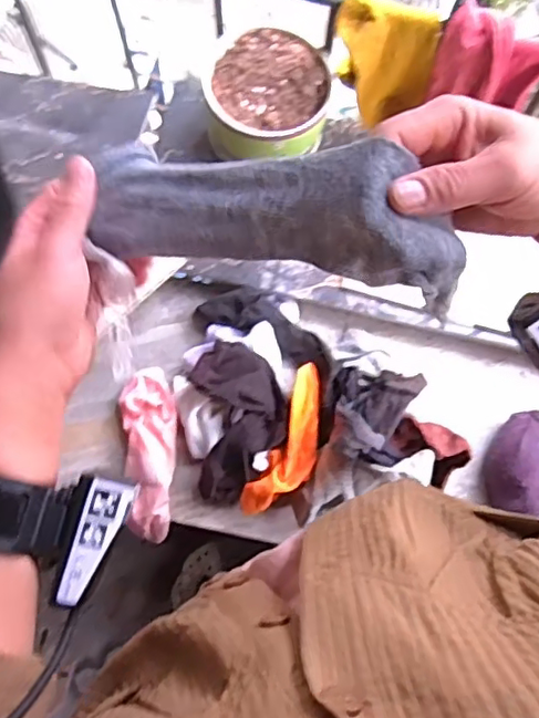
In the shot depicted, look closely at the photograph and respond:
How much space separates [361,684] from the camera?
25.7 cm

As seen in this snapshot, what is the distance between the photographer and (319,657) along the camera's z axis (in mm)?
274

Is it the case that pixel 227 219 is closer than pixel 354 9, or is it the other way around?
pixel 227 219

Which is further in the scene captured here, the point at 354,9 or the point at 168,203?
the point at 354,9

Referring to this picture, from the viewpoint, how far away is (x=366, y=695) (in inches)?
9.93

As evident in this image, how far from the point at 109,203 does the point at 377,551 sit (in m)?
0.24

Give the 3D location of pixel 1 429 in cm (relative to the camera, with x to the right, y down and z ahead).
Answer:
(-13.4, 3.5, 33.9)

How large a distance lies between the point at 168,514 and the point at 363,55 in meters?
0.47

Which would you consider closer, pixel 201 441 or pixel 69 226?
pixel 69 226

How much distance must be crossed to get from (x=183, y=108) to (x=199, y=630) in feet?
1.83

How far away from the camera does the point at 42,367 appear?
1.144ft

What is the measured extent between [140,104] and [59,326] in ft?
1.61

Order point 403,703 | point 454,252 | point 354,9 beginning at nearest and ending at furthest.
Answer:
point 403,703
point 454,252
point 354,9

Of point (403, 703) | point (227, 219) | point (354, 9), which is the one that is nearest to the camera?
point (403, 703)

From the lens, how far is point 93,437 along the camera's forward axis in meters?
0.68

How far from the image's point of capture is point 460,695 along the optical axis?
0.23m

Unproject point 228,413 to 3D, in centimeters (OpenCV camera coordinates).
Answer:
(-4.0, 5.1, 65.0)

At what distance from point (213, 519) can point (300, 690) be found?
1.344ft

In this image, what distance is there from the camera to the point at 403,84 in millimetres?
617

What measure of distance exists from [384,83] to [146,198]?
1.178 feet

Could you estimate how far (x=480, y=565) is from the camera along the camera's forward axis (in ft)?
1.18

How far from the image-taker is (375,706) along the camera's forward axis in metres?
0.25

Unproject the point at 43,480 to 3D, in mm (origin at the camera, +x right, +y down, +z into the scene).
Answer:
(-119, 63, 358)
